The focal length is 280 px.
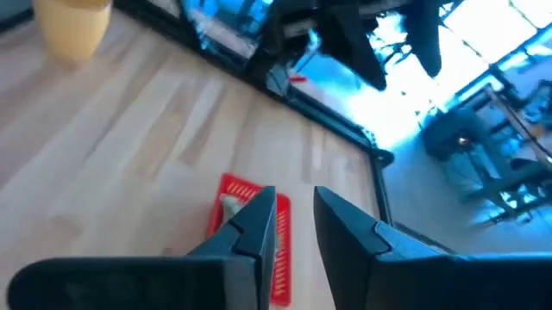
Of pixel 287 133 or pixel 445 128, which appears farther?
pixel 445 128

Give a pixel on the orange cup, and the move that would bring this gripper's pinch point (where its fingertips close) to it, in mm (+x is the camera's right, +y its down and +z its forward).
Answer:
[74, 25], offset (-277, -191, 262)

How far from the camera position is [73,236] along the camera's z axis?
296 mm

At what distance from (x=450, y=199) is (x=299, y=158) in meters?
2.839

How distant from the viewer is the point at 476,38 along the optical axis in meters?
3.479

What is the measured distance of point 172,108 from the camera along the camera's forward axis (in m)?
0.477

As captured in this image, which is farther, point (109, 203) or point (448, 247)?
point (448, 247)

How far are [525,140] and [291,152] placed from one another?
317.5 cm

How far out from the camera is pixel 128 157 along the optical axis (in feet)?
1.256

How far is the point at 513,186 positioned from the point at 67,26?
3665 millimetres

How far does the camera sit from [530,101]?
307.7 centimetres

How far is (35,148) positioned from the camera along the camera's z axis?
1.068 feet

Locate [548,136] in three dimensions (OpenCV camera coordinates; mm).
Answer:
(2698, -176, 2747)

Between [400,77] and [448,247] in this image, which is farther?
[400,77]

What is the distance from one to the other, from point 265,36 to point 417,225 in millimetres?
2134

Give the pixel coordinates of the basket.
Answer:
(280,250)

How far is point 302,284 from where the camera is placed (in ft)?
1.346

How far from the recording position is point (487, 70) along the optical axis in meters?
3.395

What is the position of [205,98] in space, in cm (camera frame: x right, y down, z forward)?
(-13.1, -10.6, 53.6)
